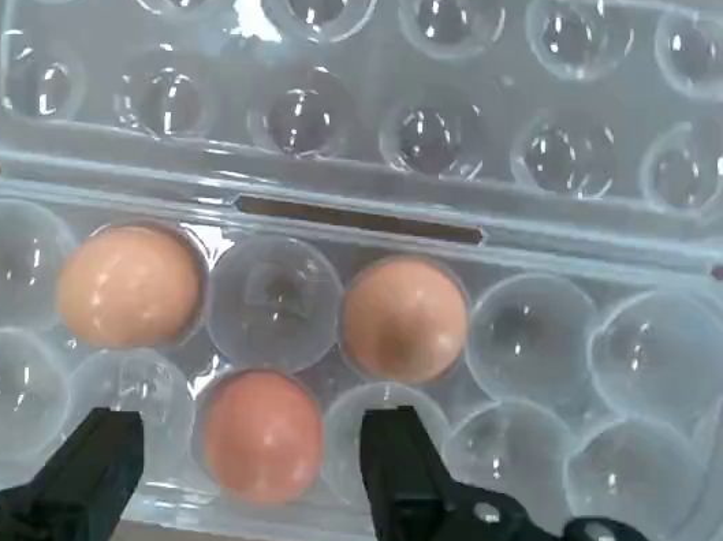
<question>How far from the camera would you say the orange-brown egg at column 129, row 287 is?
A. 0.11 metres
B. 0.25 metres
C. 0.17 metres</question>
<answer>C</answer>
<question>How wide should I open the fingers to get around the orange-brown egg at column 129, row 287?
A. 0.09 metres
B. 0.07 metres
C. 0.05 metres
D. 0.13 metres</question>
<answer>C</answer>
